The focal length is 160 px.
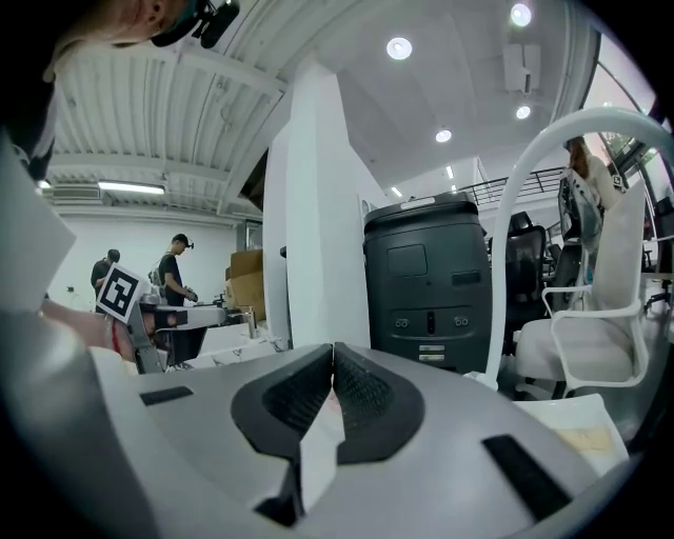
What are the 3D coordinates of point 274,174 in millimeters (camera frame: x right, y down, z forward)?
(-627, -987, 1408)

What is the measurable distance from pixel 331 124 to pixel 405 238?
674 millimetres

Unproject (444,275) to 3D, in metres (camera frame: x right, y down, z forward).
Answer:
(0.403, 0.015, 0.522)

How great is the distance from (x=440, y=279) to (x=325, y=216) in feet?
1.559

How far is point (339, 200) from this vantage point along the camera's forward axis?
586mm

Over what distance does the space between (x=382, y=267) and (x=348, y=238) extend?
0.196m

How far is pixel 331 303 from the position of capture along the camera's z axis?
48.6 cm

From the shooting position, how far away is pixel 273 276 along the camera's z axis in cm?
126.9

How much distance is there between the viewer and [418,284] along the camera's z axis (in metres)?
0.569

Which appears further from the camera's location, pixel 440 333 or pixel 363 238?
pixel 363 238

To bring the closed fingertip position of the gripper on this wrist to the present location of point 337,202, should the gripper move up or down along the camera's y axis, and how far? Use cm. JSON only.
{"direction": "up", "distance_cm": 31.4}

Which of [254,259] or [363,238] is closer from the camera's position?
[363,238]

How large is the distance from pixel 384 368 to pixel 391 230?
0.638 meters

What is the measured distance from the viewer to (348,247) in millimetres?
582

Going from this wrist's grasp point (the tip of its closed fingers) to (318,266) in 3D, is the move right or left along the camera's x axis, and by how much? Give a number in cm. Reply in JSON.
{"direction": "left", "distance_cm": 4.7}

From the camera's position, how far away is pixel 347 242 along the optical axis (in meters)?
0.583

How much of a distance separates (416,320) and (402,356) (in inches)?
6.36

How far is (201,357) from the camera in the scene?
16.01 inches

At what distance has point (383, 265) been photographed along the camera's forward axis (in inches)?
25.50

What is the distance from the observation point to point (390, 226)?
63.4 centimetres

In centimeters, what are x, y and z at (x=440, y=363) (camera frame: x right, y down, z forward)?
(40.1, 35.5, 49.4)

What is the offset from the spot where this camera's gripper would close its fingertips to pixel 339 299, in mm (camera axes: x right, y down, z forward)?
(19, 40, 410)

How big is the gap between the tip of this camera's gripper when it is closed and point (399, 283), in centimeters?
56.5

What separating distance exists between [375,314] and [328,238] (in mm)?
384

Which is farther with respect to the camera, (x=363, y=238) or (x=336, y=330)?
(x=363, y=238)
